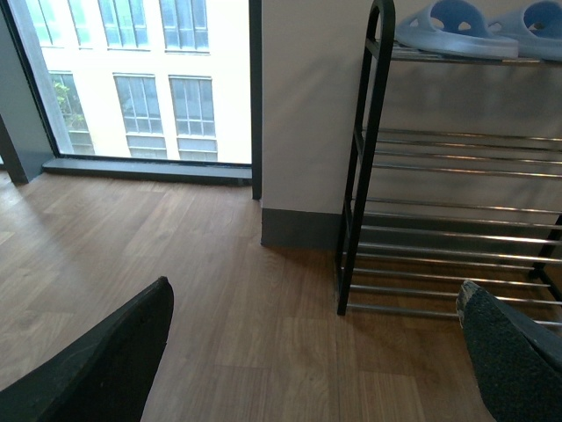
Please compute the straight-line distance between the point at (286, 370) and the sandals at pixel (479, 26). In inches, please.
24.4 in
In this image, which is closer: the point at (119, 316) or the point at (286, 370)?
The point at (119, 316)
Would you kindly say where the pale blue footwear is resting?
On top of the rack
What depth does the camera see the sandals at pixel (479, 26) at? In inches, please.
18.3 in
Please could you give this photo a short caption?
Blue footwear on a rack in a bright room
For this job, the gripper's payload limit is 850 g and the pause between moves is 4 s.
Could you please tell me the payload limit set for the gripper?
850 g
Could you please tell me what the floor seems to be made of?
The floor seems to be made of wood or wood-look planks.
